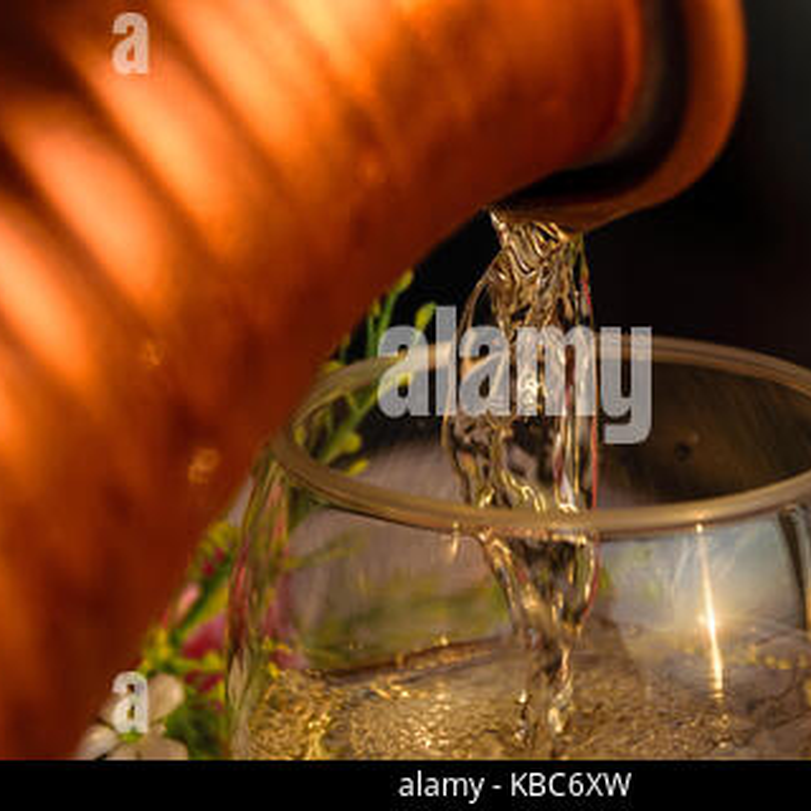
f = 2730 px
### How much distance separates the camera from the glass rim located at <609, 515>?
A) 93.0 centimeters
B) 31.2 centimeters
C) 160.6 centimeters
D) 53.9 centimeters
B

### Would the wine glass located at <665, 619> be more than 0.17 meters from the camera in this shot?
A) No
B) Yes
B

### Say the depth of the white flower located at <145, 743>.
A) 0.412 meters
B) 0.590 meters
A

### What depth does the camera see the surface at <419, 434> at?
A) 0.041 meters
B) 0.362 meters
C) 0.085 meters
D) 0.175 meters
B

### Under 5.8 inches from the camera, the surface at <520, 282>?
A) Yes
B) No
B

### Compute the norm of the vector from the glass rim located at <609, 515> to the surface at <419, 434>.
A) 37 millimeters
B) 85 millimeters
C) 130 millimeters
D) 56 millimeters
D

